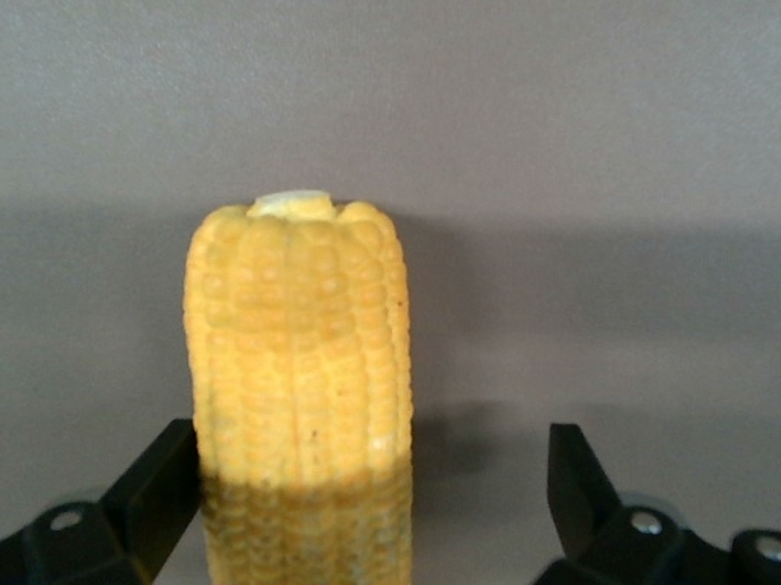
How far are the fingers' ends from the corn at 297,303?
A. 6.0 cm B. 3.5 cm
A
